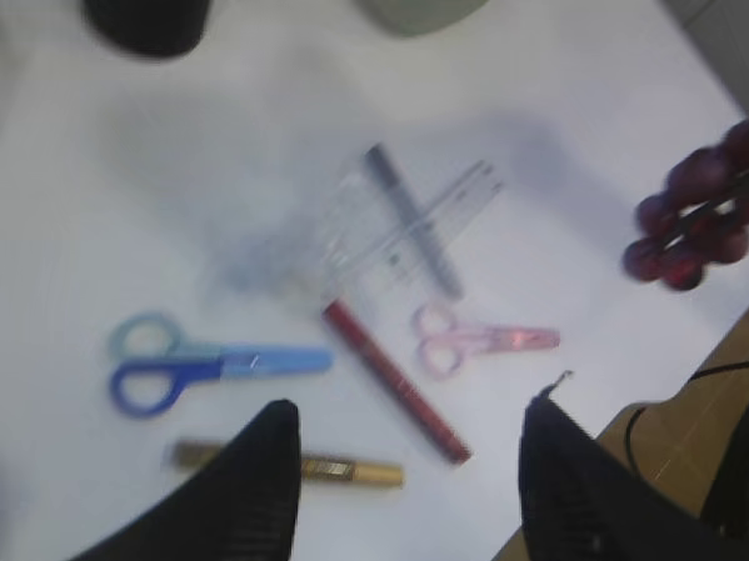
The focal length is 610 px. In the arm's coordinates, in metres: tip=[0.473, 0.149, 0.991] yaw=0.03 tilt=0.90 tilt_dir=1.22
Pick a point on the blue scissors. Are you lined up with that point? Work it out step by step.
Blue scissors: pixel (206, 369)
Spot straight below the gripper: (204, 520)
Offset right in the image ≈ -0.012 m
Offset up in the image ≈ 0.077 m
Image right, in the arm's axes = (cos(yaw), sin(yaw)) = (cos(0.03), sin(0.03)) = (1.000, 0.030)
Image up, in the arm's axes = (-sin(yaw), cos(yaw)) = (-0.030, 1.000)
Move = offset right × image right + offset up × image up = -0.012 × (1.000, 0.030) + 0.077 × (-0.030, 1.000) = (-0.014, 0.077) m
Target = tip + move = (0.473, 0.149) + (-0.014, 0.077) = (0.459, 0.226) m
Distance to move = √((-0.014)² + 0.077²) = 0.078 m
Lined up (within 0.02 m)? 0.078 ≥ 0.02, so no
